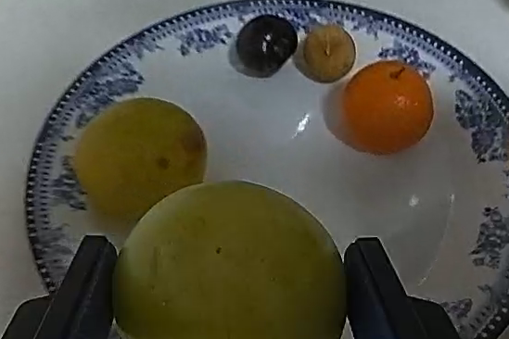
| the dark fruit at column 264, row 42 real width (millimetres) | 31 |
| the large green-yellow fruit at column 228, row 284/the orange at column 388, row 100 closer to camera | large green-yellow fruit |
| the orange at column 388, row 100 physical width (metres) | 0.038 |
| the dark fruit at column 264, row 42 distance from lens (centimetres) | 26.8 |
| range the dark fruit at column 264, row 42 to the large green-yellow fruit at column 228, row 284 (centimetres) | 18.5 |
